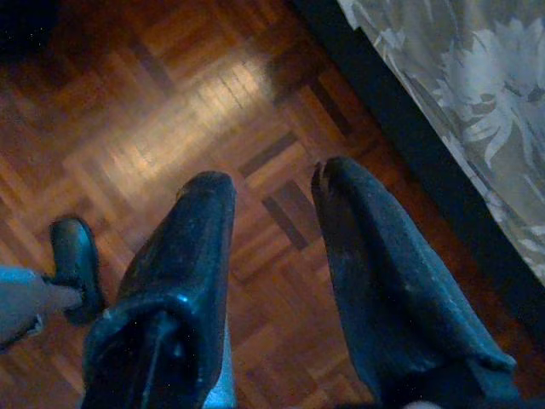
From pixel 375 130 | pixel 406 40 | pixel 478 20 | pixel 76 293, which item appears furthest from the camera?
pixel 375 130

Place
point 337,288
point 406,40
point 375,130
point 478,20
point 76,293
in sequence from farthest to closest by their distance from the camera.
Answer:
point 375,130 > point 76,293 > point 406,40 > point 478,20 > point 337,288

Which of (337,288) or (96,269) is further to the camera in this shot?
(96,269)

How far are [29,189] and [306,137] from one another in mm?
529

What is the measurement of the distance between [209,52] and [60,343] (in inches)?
24.37

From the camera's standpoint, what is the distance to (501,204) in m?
0.457

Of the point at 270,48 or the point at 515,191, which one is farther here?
the point at 270,48

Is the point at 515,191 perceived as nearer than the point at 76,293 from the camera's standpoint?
Yes

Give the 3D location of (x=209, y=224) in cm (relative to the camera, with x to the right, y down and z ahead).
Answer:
(-1.2, 0.4, 6.7)

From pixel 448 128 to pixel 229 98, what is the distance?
382 mm

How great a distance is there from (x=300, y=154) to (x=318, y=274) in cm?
24.4

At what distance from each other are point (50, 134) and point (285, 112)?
43.6 centimetres

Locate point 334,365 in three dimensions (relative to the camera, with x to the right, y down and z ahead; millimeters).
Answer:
(133, 343, 713)

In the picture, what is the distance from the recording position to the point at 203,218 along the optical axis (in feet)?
0.224

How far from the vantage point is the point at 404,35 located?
398mm

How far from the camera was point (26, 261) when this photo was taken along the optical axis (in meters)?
0.643

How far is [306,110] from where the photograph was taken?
2.157 feet

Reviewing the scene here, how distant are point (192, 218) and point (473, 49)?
14.88 inches

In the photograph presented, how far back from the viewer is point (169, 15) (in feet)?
2.027

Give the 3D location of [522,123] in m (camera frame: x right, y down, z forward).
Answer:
(0.261, -0.082, 0.351)

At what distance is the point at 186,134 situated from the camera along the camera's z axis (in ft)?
2.102

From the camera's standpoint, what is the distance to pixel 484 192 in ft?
1.541

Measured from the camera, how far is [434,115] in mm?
447
